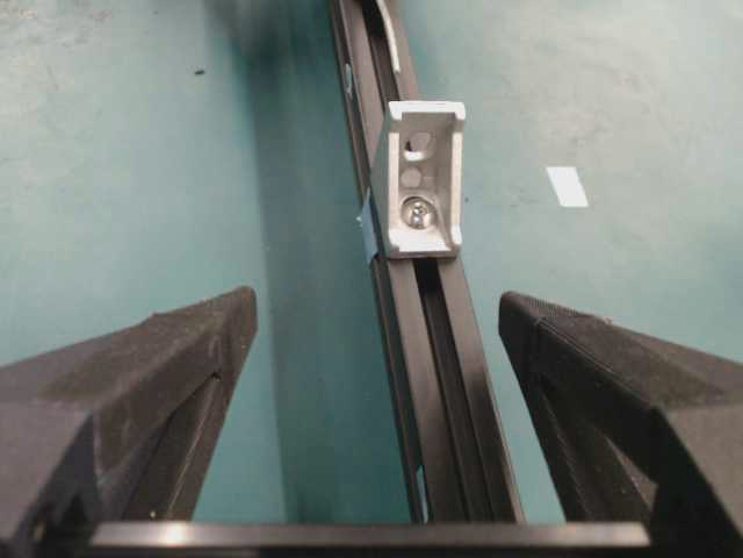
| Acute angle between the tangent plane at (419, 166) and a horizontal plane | 54 degrees |
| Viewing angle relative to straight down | 35 degrees |
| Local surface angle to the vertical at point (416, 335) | 87 degrees |
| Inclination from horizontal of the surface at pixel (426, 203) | 11 degrees |
